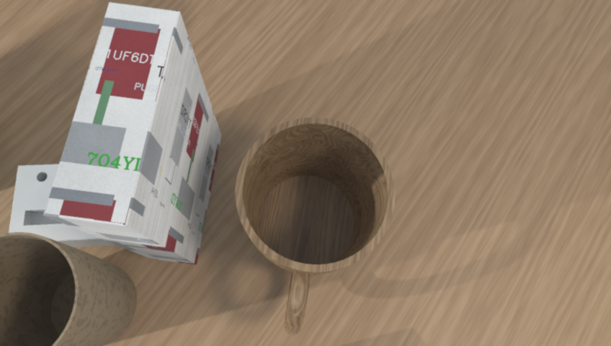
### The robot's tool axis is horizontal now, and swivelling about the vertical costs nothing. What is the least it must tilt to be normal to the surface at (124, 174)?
90°

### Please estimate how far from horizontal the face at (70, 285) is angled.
0°

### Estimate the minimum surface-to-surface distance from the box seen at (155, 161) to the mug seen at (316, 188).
3.1 cm

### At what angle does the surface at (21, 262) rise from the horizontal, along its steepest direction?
88°

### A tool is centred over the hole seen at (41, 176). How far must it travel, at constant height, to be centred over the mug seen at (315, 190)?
18.3 cm

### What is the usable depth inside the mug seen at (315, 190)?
8.4 cm

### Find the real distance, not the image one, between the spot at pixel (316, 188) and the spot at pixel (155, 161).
15.2 cm

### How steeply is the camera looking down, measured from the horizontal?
72°

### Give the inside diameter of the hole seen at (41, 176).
0.7 cm

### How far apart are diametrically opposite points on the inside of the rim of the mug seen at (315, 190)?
7.9 cm

